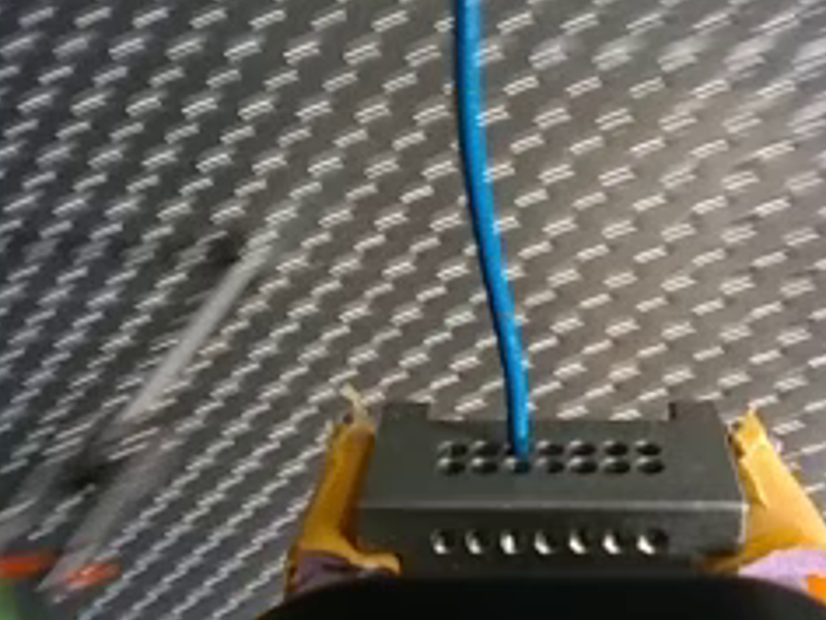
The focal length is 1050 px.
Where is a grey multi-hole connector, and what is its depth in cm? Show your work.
Pixel: (624, 499)
Edge pixels: (365, 488), (740, 488)
Size in the image = 740 - 365 = 375 px
Actual size ≈ 4.0 cm
Distance = focal length × actual size / size in the image = 1050 × 4.0 / 375 = 11.2 cm
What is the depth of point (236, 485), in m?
0.451
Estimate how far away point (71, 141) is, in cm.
37.2
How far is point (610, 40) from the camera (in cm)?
32.4
